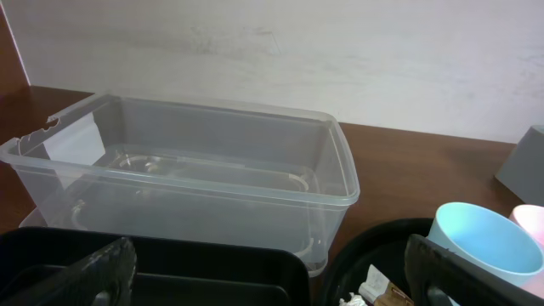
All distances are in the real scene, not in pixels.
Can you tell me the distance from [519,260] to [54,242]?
403 mm

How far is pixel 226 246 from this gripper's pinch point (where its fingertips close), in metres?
0.17

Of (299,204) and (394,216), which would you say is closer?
(299,204)

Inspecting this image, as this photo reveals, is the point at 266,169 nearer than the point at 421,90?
Yes

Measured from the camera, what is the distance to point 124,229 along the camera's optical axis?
276 millimetres

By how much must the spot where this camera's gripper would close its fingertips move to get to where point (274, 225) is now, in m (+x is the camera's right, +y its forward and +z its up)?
(0.002, 0.157, -0.032)

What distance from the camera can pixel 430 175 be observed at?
18.95 inches

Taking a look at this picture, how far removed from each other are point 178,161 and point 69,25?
1.328ft

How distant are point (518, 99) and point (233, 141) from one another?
62.1 centimetres

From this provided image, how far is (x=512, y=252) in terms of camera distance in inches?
9.18

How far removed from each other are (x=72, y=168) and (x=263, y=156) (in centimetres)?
25.2

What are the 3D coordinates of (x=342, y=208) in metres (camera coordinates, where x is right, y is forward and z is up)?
(0.059, 0.231, -0.046)

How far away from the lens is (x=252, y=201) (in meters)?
0.23

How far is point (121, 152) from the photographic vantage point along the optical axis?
0.41 metres

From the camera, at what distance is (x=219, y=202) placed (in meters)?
0.23

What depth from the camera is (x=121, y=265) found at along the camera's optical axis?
86 millimetres

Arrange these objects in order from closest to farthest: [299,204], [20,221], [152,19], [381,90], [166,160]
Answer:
[299,204], [20,221], [166,160], [152,19], [381,90]

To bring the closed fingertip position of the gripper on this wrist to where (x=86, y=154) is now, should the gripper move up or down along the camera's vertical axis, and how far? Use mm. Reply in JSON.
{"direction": "up", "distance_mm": 33}

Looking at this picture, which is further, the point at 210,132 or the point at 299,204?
the point at 210,132

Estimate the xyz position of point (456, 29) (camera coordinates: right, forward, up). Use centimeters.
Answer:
(35.3, 52.3, 23.8)

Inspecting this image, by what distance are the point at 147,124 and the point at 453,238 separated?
40.4 centimetres

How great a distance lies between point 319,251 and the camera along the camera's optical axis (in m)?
0.28

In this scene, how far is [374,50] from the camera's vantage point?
550mm

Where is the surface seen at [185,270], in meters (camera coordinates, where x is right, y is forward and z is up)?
(-0.082, 0.260, -0.111)

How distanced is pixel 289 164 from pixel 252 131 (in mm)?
79

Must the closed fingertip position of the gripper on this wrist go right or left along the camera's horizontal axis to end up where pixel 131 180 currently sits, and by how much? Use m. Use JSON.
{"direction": "left", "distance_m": 0.115}

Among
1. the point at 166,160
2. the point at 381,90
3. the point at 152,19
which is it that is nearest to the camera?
the point at 166,160
